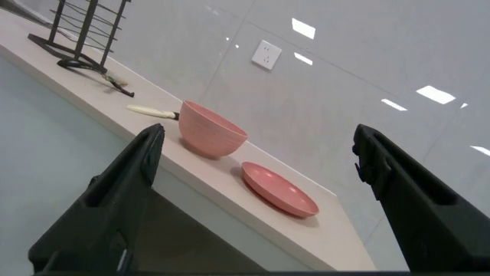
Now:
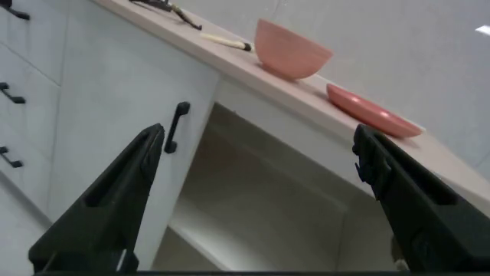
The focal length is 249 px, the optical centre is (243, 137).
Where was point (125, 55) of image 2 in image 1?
[41, 121]
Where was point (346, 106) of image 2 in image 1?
[254, 187]
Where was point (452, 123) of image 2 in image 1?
[357, 189]
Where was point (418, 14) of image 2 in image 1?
[327, 97]
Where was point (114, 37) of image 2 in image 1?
[31, 102]
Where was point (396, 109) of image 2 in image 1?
[314, 174]
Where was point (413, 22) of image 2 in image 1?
[324, 103]
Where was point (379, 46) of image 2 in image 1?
[299, 119]
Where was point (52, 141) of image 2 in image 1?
out of view
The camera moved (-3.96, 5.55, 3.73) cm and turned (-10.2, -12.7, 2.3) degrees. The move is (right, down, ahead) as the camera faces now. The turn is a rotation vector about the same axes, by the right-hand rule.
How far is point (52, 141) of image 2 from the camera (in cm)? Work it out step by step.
In image 1: out of view, so can't triangulate
Depth by eye ≈ 70.9 cm
